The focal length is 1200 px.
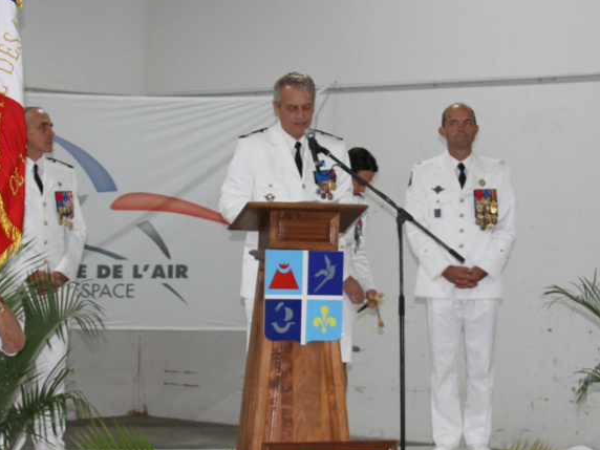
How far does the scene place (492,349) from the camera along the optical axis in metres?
6.58

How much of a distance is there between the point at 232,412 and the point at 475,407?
4.87 m

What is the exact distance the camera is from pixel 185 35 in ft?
37.3

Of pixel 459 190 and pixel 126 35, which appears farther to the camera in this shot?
pixel 126 35

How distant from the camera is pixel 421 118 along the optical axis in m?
10.1

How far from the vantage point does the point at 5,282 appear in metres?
5.44

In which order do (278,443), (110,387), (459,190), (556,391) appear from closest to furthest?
(278,443)
(459,190)
(556,391)
(110,387)

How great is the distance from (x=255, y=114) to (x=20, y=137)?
18.5 feet

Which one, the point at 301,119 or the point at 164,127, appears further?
the point at 164,127

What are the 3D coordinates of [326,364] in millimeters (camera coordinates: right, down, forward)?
(120, 626, 5357)

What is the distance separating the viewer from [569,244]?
9.47 m

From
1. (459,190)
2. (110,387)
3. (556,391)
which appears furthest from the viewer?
(110,387)

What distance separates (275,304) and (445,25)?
5.36 metres

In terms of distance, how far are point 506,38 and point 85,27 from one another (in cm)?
396

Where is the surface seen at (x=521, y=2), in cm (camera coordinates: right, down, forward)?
(178, -178, 971)

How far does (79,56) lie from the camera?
11192 mm

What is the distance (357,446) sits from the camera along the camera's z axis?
5232 millimetres

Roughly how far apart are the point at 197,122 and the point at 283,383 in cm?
501

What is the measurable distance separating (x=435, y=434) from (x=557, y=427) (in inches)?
124

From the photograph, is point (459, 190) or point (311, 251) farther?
point (459, 190)

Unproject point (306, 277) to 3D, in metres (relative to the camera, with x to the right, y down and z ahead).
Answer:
(0.03, 0.23, 5.23)

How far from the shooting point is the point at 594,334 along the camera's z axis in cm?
925

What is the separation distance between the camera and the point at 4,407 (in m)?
5.31
